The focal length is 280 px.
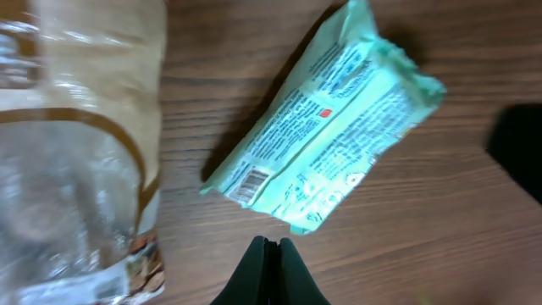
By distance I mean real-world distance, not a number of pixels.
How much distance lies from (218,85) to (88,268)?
0.398 feet

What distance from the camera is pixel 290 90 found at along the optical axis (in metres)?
0.126

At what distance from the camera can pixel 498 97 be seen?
0.576 feet

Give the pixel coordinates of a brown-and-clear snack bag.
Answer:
(76,145)

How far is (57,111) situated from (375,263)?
10.05 inches

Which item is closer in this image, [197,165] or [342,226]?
[197,165]

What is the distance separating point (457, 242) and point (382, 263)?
0.075m

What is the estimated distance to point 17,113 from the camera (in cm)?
10.3

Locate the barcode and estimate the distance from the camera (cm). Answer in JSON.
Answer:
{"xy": [252, 180], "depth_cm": 15.2}

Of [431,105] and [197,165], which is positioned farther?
[197,165]

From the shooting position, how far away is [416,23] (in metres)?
0.142

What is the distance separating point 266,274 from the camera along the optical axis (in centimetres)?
7.4

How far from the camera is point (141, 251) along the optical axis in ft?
0.560

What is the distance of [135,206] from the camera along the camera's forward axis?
0.509ft

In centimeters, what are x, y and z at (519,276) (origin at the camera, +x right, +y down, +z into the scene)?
(28.2, 14.0, 31.0)

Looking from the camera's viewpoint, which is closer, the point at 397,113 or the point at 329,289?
the point at 397,113

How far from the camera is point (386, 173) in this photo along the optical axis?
193 mm

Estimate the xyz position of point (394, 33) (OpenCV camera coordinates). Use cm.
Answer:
(6.4, -6.3, 14.3)

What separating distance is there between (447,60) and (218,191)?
0.515 ft
